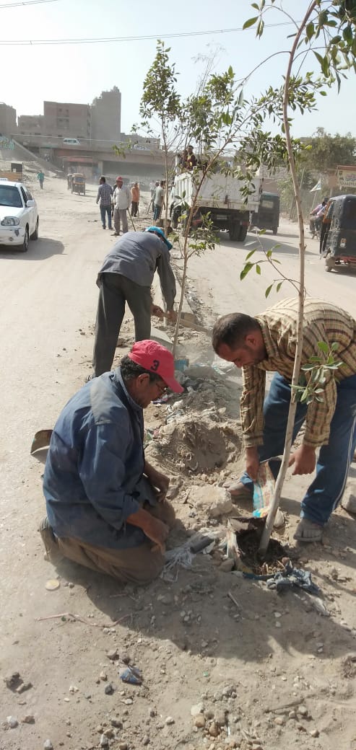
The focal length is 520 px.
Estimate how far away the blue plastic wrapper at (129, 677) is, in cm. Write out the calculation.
Edge pixels: (119, 677), (142, 677)
True size ≈ 9.9 cm
Apparent size = 142 - 119 = 23 px
Depth = focal length · true size / apparent size = 520 · 9.9 / 23 = 223.8 cm
